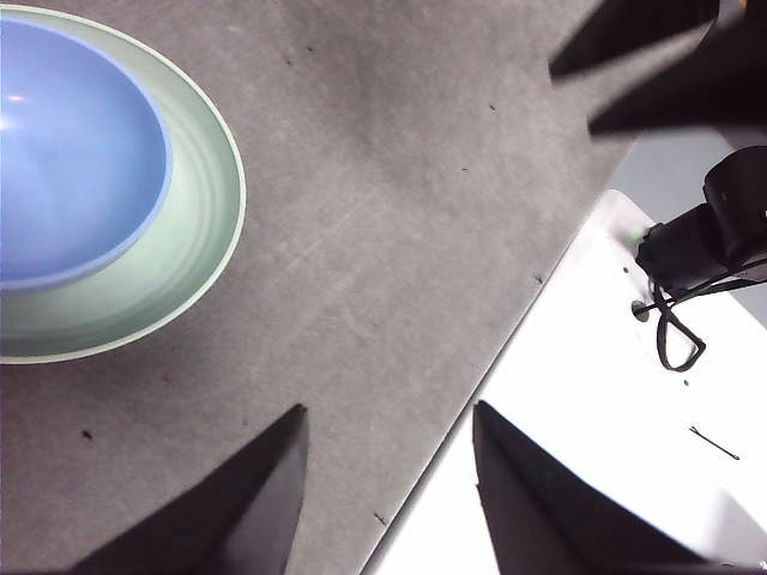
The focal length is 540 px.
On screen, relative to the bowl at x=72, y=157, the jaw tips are lower.
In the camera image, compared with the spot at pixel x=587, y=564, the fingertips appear higher.
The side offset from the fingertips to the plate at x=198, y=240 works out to 4.4 inches left.
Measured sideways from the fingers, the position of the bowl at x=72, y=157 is 6.8 inches left.
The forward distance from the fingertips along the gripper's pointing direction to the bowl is 7.6 inches.
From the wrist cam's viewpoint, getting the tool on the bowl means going up.
